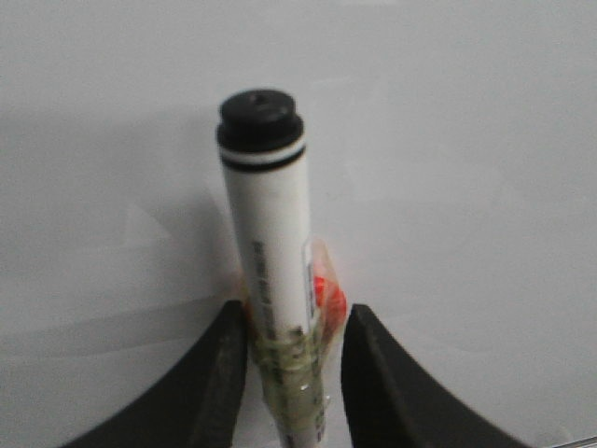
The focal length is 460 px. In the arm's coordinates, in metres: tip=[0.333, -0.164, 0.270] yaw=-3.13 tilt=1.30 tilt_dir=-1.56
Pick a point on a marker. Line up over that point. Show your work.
Marker: pixel (271, 244)
Going straight down, the gripper lands at: (297, 336)
Offset right in the picture ≈ -0.007 m
Offset up in the picture ≈ -0.008 m (as if seen from straight overhead; perspective puts the point's pixel above the landing spot)
Picture right, in the arm's axes = (cos(yaw), sin(yaw)) = (cos(-3.13), sin(-3.13)) = (-1.000, -0.012)
Picture up, in the arm's axes = (-sin(yaw), cos(yaw)) = (0.012, -1.000)
Move = offset right × picture right + offset up × picture up = -0.007 × (-1.000, -0.012) + (-0.008) × (0.012, -1.000) = (0.007, 0.008) m
Goal = tip + move = (0.333, -0.164) + (0.007, 0.008) = (0.340, -0.156) m
Length of the move = √(0.007² + 0.008²) = 0.011 m
Lined up before the move (within 0.02 m)? 0.011 < 0.02, so yes
